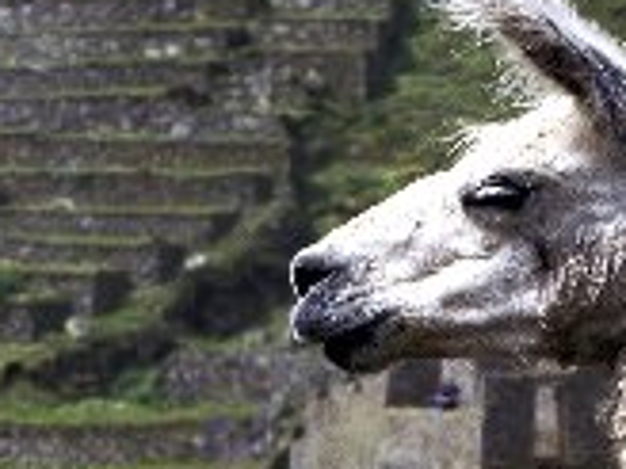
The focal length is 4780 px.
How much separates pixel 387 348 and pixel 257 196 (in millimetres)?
37248

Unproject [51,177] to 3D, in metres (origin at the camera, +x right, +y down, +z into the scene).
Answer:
(-2.42, -0.53, 44.28)

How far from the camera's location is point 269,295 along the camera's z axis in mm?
41128

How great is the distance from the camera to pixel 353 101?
4556 centimetres

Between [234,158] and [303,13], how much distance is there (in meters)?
4.81

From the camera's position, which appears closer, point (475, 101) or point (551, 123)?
point (551, 123)

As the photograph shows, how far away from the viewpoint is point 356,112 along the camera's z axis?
45187 millimetres

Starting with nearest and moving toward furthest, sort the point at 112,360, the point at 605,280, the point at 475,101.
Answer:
the point at 605,280
the point at 475,101
the point at 112,360

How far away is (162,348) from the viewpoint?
40.3 metres

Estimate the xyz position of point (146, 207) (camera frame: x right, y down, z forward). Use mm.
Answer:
(-1494, -241, 43015)

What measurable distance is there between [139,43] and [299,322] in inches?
1653

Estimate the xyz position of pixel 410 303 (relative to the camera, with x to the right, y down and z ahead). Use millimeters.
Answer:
(114, 81, 5627)

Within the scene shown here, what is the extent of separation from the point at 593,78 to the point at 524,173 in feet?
0.49

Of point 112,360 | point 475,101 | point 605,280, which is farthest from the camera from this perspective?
point 112,360

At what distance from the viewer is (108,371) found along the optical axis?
40021 millimetres

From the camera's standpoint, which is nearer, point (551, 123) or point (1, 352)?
point (551, 123)

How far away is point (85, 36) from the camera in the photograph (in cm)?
4799

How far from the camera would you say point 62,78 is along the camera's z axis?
1852 inches

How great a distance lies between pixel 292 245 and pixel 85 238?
2507 millimetres

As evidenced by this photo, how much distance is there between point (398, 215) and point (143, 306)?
3517 centimetres

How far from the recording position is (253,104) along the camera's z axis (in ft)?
150

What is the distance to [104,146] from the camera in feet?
146
